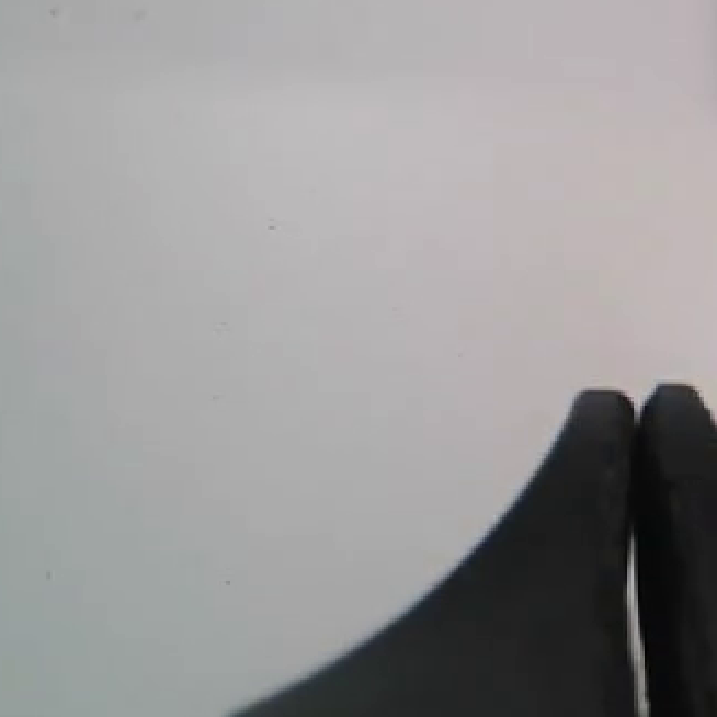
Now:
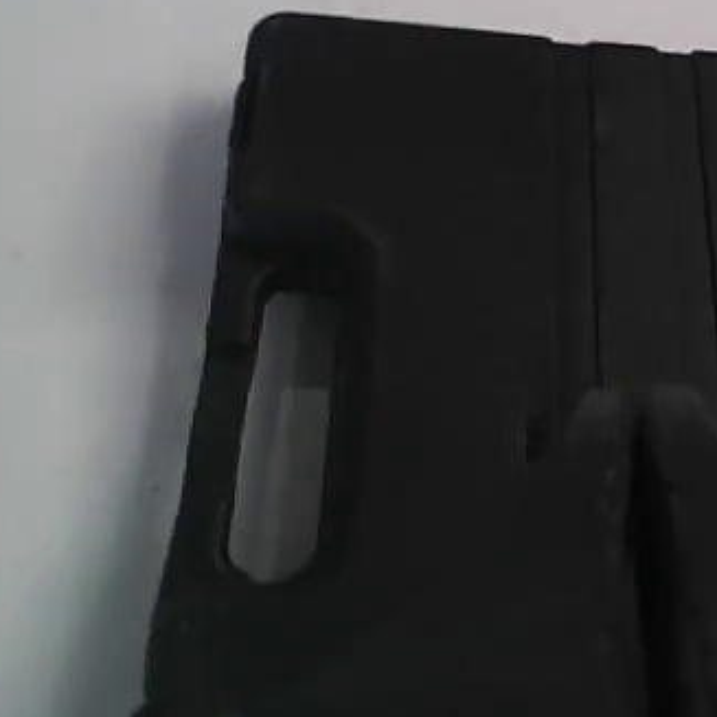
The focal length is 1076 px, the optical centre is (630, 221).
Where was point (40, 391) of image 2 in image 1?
[164, 140]
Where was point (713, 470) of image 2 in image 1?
on the gripper
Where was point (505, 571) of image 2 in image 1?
on the gripper
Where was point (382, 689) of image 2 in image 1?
on the gripper
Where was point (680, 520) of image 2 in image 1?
on the gripper
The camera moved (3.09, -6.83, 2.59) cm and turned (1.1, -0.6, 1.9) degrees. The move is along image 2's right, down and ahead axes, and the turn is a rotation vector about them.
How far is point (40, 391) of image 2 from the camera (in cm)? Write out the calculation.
In image 1: (164, 140)
Lens distortion: too large to triangulate
Depth ≈ 34.0 cm
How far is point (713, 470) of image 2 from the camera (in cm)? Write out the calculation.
In image 1: it moves with the camera, so can't triangulate
Depth ≈ 9.6 cm
